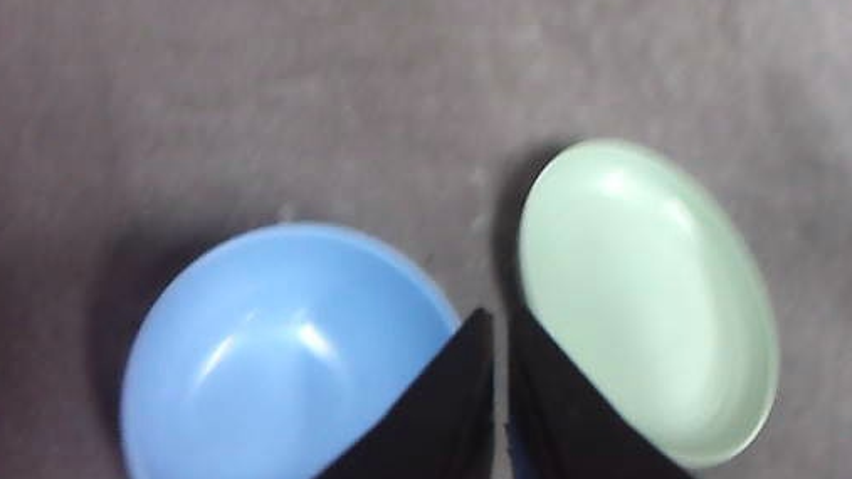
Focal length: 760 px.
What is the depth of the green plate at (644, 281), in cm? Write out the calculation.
Physical size ≈ 20.0 cm
Edge pixels: (546, 167), (764, 421)
Size in the image = √((764 − 546)² + (421 − 167)²) = 335 px
Depth = focal length × physical size / size in the image = 760 × 20.0 / 335 = 45.4 cm
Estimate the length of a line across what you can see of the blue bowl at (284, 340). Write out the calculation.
Physical size ≈ 13.3 cm
Edge pixels: (131, 476), (393, 249)
Size in the image = √((393 − 131)² + (476 − 249)²) = 347 px
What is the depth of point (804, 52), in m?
0.813
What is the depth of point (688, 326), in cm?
49.6
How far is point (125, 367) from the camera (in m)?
0.308
